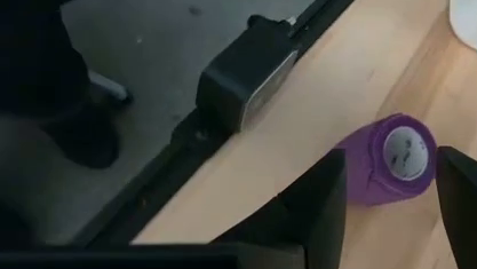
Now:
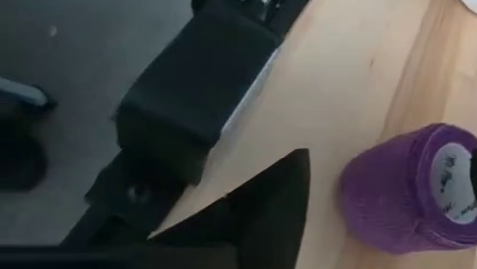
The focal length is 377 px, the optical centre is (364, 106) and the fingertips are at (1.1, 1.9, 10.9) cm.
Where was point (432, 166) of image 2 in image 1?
[387, 139]
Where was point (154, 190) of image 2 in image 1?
[210, 131]
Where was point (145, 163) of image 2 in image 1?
[209, 115]
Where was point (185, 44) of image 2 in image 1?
[241, 44]
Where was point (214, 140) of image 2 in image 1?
[246, 100]
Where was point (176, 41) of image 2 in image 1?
[235, 43]
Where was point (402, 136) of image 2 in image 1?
[375, 123]
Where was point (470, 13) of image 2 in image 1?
[464, 45]
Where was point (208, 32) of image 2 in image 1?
[255, 39]
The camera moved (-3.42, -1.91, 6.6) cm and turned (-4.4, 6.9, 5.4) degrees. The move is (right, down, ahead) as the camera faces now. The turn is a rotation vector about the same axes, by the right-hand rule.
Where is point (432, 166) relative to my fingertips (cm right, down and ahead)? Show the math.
Same point in image 1: (387, 139)
Lens distortion: small
With the camera's turn undone = (387, 139) rotated by (4.4, -6.9, -5.4) degrees = (343, 110)
Parallax in x = 343 - 432 = -89 px
Pixels from centre = 343 - 364 = -21 px
Depth = (focal length × move right - pixels from centre × move ahead) / parallax = (377 × (-3.42) - (-21) × 6.6) / (-89) = (-1289.34 - (-138.6)) / (-89) = -1150.74 / (-89) = 12.9 cm
Right of the camera = (x - centre x) × depth / focal length = (432 - 364) × 12.9 / 377 = 2.3 cm
Down from the camera = (y - centre y) × depth / focal length = (166 - 106) × 12.9 / 377 = 2.1 cm
From the fingertips = (right, down, depth) - fingertips = (2.3, 2.1, 12.9) - (1.1, 1.9, 10.9) = (1.2, 0.2, 2.0) cm
Would the fingertips close on that exact spot? no
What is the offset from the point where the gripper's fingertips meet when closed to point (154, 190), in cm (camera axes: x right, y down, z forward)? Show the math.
Same point in image 1: (210, 131)
Lens distortion: small
With the camera's turn undone = (210, 131) rotated by (4.4, -6.9, -5.4) degrees = (157, 120)
Parallax in y = 120 - 190 = -70 px
Pixels from centre = 120 - 106 = 14 px
Depth = (focal length × move down - pixels from centre × move ahead) / parallax = (377 × (-1.91) - 14 × 6.6) / (-70) = (-720.07 - 92.4) / (-70) = -812.47 / (-70) = 11.6 cm
Right of the camera = (x - centre x) × depth / focal length = (154 - 364) × 11.6 / 377 = -6.5 cm
Down from the camera = (y - centre y) × depth / focal length = (190 - 106) × 11.6 / 377 = 2.6 cm
From the fingertips = (right, down, depth) - fingertips = (-6.5, 2.6, 11.6) - (1.1, 1.9, 10.9) = (-7.6, 0.7, 0.7) cm
Would the fingertips close on that exact spot? no
